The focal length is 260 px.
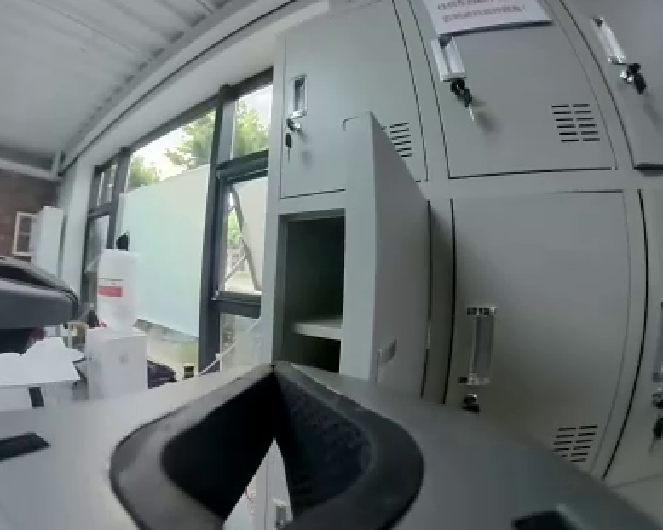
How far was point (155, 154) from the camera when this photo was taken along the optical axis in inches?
76.07

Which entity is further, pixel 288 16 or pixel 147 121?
pixel 147 121

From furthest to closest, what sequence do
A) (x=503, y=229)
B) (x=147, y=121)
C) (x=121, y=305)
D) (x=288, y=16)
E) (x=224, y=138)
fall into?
1. (x=147, y=121)
2. (x=224, y=138)
3. (x=121, y=305)
4. (x=288, y=16)
5. (x=503, y=229)

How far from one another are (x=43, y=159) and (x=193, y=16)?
3.700 metres

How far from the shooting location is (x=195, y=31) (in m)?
1.146

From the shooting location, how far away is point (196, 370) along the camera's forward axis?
148.9 cm

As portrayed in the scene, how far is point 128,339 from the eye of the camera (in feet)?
3.851

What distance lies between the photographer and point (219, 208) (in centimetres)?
148.2

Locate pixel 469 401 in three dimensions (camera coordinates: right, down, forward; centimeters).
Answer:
(19.6, 18.9, 33.5)

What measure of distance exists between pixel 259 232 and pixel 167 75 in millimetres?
1455

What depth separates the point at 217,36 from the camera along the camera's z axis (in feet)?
3.738

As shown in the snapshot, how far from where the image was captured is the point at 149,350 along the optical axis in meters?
1.879

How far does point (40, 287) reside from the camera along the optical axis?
4.85 inches

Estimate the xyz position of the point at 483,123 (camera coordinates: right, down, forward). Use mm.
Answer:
(237, -202, 340)

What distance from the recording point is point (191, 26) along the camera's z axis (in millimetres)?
1177

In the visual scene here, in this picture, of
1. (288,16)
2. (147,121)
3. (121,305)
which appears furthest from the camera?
(147,121)

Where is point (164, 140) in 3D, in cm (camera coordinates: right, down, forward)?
(-151.9, -115.3, 188.7)

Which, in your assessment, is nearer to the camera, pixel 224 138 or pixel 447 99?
pixel 447 99

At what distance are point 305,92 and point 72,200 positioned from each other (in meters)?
3.699

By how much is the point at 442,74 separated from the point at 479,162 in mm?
167

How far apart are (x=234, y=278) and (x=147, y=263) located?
1.036 metres

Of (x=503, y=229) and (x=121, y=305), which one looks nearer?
(x=503, y=229)

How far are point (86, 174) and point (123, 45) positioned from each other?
2.164 m
